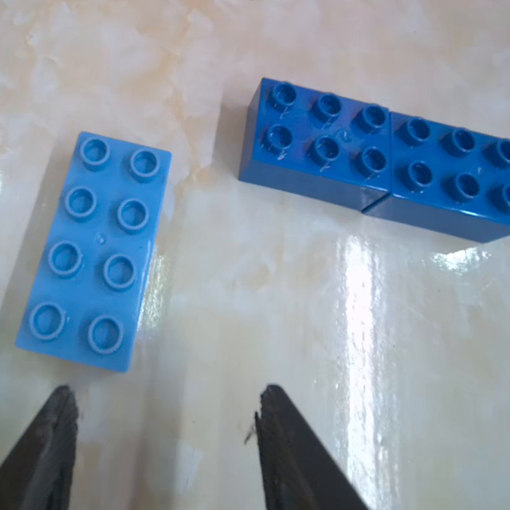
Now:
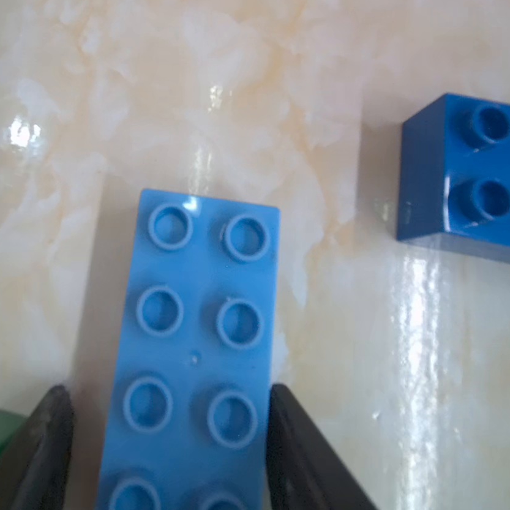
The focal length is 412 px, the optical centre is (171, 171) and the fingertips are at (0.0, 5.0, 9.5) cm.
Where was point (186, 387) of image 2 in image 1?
[93, 255]
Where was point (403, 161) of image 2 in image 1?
[246, 129]
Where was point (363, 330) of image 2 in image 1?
[211, 237]
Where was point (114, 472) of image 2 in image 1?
[36, 299]
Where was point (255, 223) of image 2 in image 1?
[150, 154]
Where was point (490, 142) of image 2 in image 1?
[284, 104]
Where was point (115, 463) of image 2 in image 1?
[38, 294]
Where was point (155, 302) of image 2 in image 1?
[79, 198]
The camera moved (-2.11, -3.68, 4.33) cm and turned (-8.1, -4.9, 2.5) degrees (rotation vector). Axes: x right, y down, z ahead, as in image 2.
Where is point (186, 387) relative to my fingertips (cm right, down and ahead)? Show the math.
In image 1: (93, 255)
Lens distortion: small
Corrected for the turn = (93, 255) rotated by (8.1, 4.9, -2.5) degrees = (133, 197)
Shift in y = 197 − 387 = -190 px
Pixels from centre = 197 − 171 = 26 px
Depth = (focal length × move down − pixels from centre × move ahead) / shift = (412 × (-3.68) − 26 × 4.33) / (-190) = (-1516.16 − 112.58) / (-190) = -1628.74 / (-190) = 8.6 cm
Right of the camera ≈ 0.3 cm
Down from the camera ≈ 4.2 cm
Offset = (right, down, depth) − fingertips = (0.3, 4.2, 8.6) − (0.0, 5.0, 9.5) = (0.3, -0.8, -0.9) cm
Would closing now pinch that exact spot? maybe
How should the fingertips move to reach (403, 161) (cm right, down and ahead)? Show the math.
In image 1: (246, 129)
Lens distortion: small
Corrected for the turn = (246, 129) rotated by (8.1, 4.9, -2.5) degrees = (282, 63)
Shift in x = 282 − 403 = -121 px
Pixels from centre = 282 − 171 = 111 px
Depth = (focal length × move right − pixels from centre × move ahead) / shift = (412 × (-2.11) − 111 × 4.33) / (-121) = (-869.32 − 480.63) / (-121) = -1349.95 / (-121) = 11.2 cm
Right of the camera = (x − centre x) × depth / focal length = (403 − 171) × 11.2 / 412 = 6.3 cm
Down from the camera = (y − centre y) × depth / focal length = (161 − 171) × 11.2 / 412 = -0.3 cm
Offset = (right, down, depth) − fingertips = (6.3, -0.3, 11.2) − (0.0, 5.0, 9.5) = (6.3, -5.3, 1.7) cm
Would closing now pinch that exact spot? no
